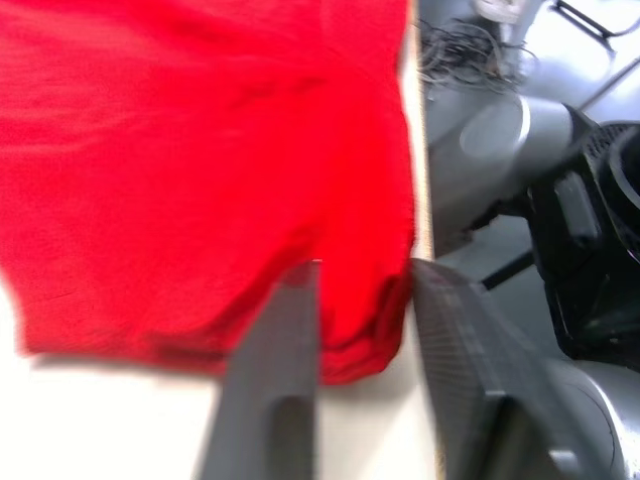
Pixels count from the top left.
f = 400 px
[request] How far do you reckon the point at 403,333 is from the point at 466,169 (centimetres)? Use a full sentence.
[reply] The Euclidean distance from the point at 403,333 to the point at 466,169 measures 28.3cm.
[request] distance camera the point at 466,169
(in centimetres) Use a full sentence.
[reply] The range from the camera to the point at 466,169 is 34.5cm.
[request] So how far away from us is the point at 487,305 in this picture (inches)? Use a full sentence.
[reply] In camera coordinates, the point at 487,305 has a depth of 2.9in.
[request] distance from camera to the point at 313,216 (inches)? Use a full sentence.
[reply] The camera is separated from the point at 313,216 by 4.8in.
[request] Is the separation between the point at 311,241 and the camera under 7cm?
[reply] no
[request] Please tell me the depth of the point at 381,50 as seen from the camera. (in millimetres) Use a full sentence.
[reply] The point at 381,50 has a depth from the camera of 167mm.
